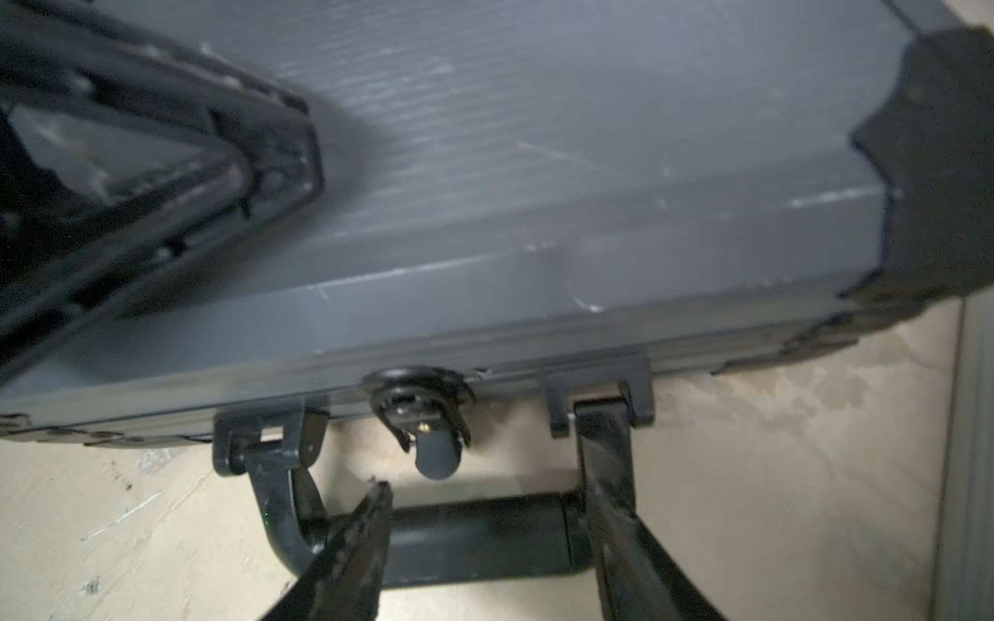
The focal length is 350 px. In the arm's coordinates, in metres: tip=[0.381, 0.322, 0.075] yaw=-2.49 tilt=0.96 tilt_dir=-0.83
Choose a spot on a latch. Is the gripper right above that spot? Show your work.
Latch: pixel (425, 425)
Going straight down, the gripper lands at: (508, 507)
Gap right in the picture ~ -0.025 m
Gap up in the picture ~ 0.023 m
Picture right, in the arm's axes = (cos(yaw), sin(yaw)) = (cos(-2.49), sin(-2.49)) = (-0.795, -0.606)
Picture up, in the arm's axes = (-sin(yaw), cos(yaw)) = (0.606, -0.795)
Move = gap right * picture right + gap up * picture up = -0.025 * (-0.795, -0.606) + 0.023 * (0.606, -0.795) = (0.034, -0.003) m
New position = tip + move = (0.381, 0.322) + (0.034, -0.003) = (0.415, 0.319) m
Length of the move = sqrt(0.034**2 + (-0.003)**2) = 0.034 m
Lined up (within 0.02 m)? 0.034 >= 0.02, so no
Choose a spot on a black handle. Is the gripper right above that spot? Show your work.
Black handle: pixel (472, 538)
Going straight down, the gripper lands at: (508, 507)
Gap right in the picture ~ -0.014 m
Gap up in the picture ~ -0.010 m
Picture right, in the arm's axes = (cos(yaw), sin(yaw)) = (cos(-2.49), sin(-2.49)) = (-0.795, -0.606)
Picture up, in the arm's axes = (-sin(yaw), cos(yaw)) = (0.606, -0.795)
Move = gap right * picture right + gap up * picture up = -0.014 * (-0.795, -0.606) + (-0.010) * (0.606, -0.795) = (0.005, 0.016) m
New position = tip + move = (0.381, 0.322) + (0.005, 0.016) = (0.386, 0.338) m
Length of the move = sqrt(0.005**2 + 0.016**2) = 0.017 m
Lined up (within 0.02 m)? 0.017 < 0.02, so yes
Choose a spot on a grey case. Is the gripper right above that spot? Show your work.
Grey case: pixel (539, 134)
Going straight down, the gripper lands at: (508, 507)
Gap right in the picture ~ 0.017 m
Gap up in the picture ~ 0.072 m
Picture right, in the arm's axes = (cos(yaw), sin(yaw)) = (cos(-2.49), sin(-2.49)) = (-0.795, -0.606)
Picture up, in the arm's axes = (-sin(yaw), cos(yaw)) = (0.606, -0.795)
Move = gap right * picture right + gap up * picture up = 0.017 * (-0.795, -0.606) + 0.072 * (0.606, -0.795) = (0.030, -0.068) m
New position = tip + move = (0.381, 0.322) + (0.030, -0.068) = (0.411, 0.254) m
Length of the move = sqrt(0.030**2 + (-0.068)**2) = 0.074 m
Lined up (within 0.02 m)? 0.074 >= 0.02, so no
